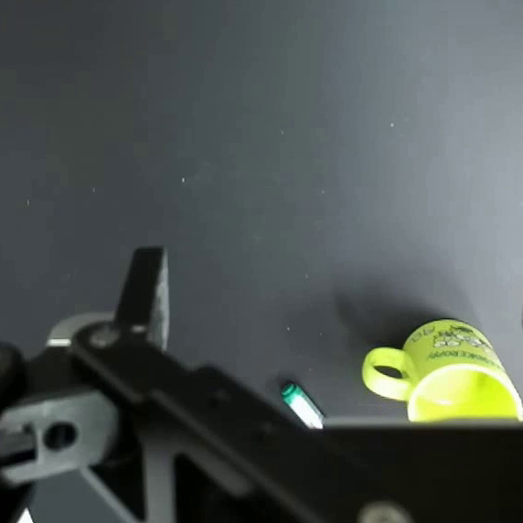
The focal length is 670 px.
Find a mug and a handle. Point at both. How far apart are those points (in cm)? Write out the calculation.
Mug: at (471, 391), depth ≈ 58.0 cm
Handle: at (386, 357), depth ≈ 58.6 cm
Difference in the image plane ≈ 7.7 cm
Depth difference = 58.6 - 58.0 = 0.6 cm
Straight-line distance = sqrt(difference in the image plane^2 + depth difference^2) = sqrt(7.7^2 + 0.6^2) = 7.7 cm
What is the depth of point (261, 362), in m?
0.649
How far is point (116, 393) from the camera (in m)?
0.103
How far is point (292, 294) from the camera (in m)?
0.629
